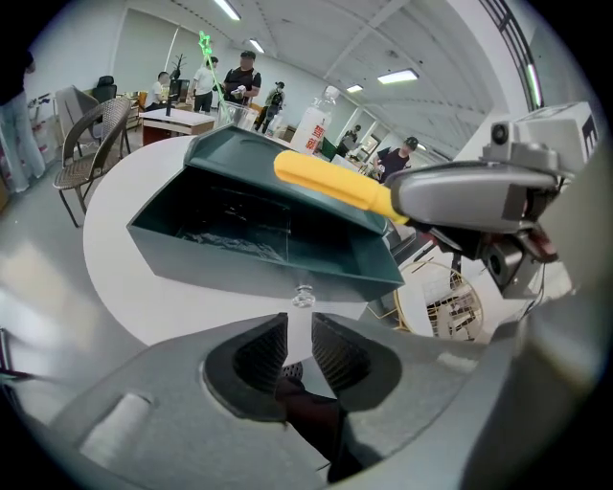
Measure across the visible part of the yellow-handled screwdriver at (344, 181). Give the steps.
Real span: about 1.9 cm
Opposite edges: (338, 199), (349, 169)
Span in the image = sqrt((349 - 338)^2 + (199 - 169)^2) = 32 px
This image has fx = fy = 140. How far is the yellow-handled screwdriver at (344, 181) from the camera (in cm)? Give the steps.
Depth = focal length * real span / span in the image = 140 * 1.9 / 32 = 8.3 cm
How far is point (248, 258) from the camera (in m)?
0.081
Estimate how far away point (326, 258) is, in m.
0.192
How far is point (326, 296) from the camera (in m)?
0.143
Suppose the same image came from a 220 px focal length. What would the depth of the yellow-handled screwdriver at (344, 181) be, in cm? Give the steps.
Depth = focal length * real span / span in the image = 220 * 1.9 / 32 = 13.1 cm
